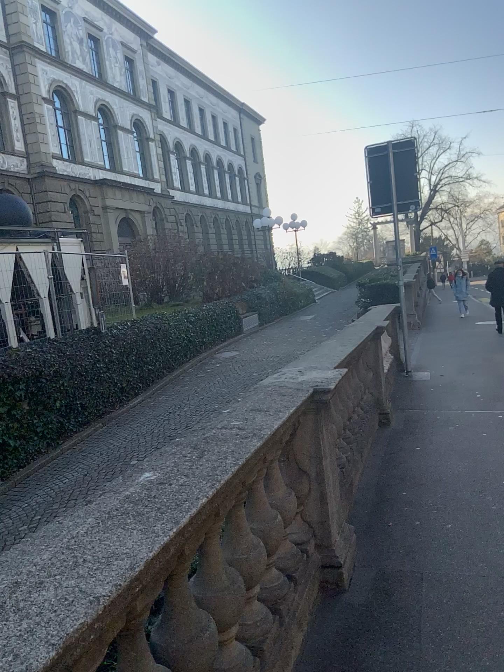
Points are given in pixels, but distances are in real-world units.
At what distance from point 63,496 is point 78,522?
23 centimetres

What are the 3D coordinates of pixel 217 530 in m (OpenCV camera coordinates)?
(-0.11, 0.67, 1.86)

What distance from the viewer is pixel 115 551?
1110 millimetres

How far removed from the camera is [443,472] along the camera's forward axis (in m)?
4.27

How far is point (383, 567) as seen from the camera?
298 centimetres

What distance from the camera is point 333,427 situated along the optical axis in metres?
3.59

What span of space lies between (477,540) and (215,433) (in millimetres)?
2106

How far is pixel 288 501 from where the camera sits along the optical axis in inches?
104

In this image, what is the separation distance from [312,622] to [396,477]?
190 centimetres

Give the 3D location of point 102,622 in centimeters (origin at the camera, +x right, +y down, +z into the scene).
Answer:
(-27, 54, 101)

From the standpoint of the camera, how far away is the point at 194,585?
1773 mm

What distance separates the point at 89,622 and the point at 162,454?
79 centimetres

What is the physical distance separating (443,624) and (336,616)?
476 mm

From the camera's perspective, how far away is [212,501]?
1.49m

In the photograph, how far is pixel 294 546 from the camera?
2.68 m

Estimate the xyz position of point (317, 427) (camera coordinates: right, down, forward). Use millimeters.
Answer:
(344, 511, 2861)

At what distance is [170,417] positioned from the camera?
2.21 metres
